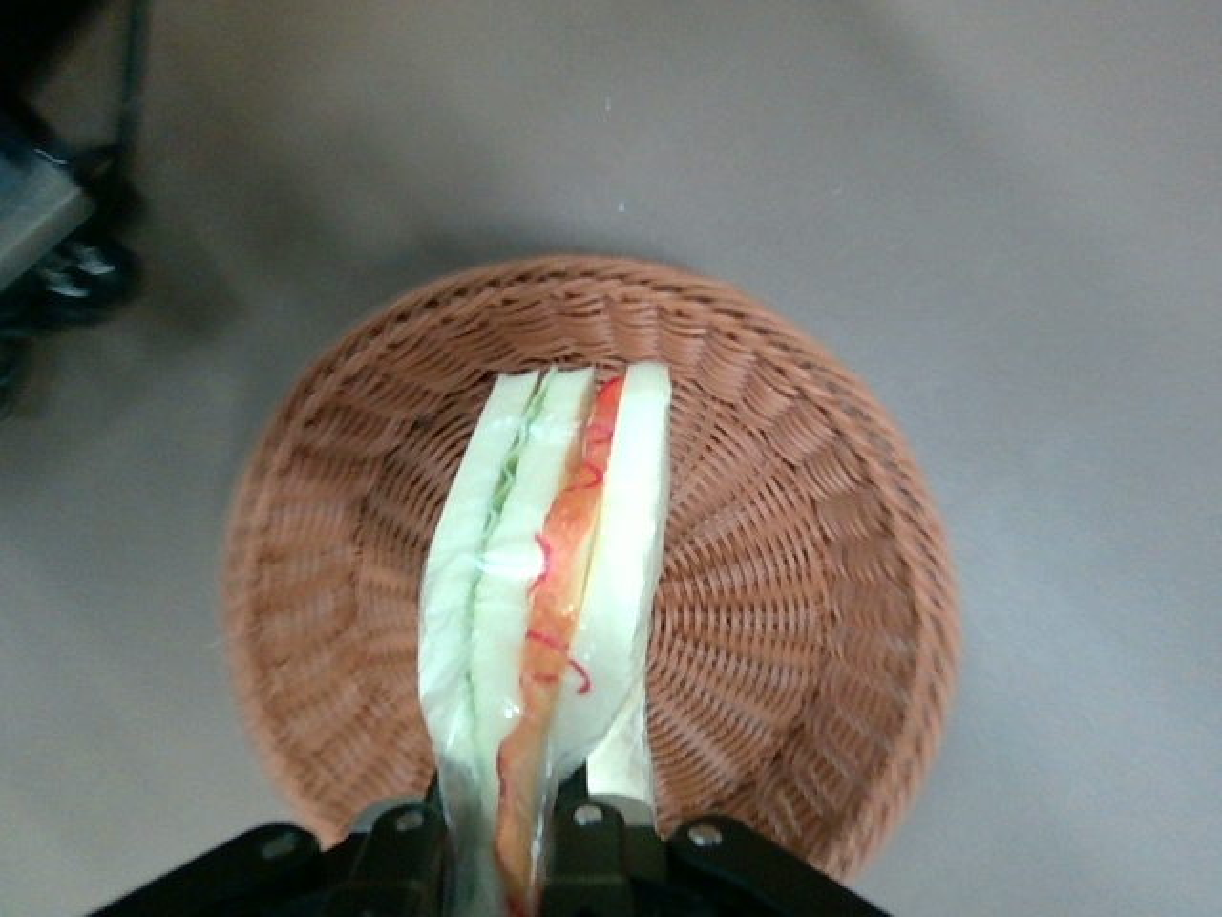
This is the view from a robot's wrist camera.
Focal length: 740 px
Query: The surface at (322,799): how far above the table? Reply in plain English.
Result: Its height is 0.050 metres.
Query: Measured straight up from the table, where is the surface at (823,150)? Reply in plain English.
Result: It's 0.000 metres up.
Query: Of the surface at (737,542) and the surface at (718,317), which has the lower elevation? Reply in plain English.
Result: It's the surface at (737,542).
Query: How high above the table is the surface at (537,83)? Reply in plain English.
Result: It's 0.000 metres up.
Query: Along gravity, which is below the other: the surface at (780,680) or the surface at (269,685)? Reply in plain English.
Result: It's the surface at (780,680).
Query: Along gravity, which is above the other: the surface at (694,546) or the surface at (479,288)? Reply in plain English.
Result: It's the surface at (479,288).
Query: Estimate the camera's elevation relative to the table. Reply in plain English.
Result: The camera is at 0.332 metres.
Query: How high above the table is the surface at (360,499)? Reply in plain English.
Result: It's 0.015 metres up.
